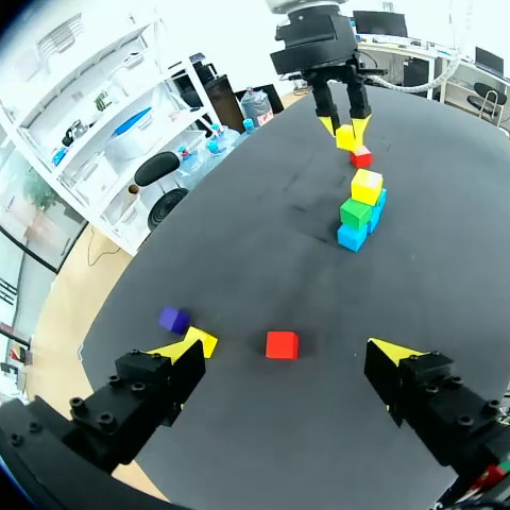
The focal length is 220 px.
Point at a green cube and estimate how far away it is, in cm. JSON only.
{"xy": [354, 213], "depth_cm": 25.8}
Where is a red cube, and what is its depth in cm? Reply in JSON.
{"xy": [281, 342], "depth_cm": 23.4}
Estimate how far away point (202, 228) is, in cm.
39.0
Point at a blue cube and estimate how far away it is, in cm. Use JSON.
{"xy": [352, 238], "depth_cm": 27.8}
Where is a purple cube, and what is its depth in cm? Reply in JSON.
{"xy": [177, 321], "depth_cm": 28.3}
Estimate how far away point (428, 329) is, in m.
0.223
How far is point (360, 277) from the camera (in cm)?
27.9
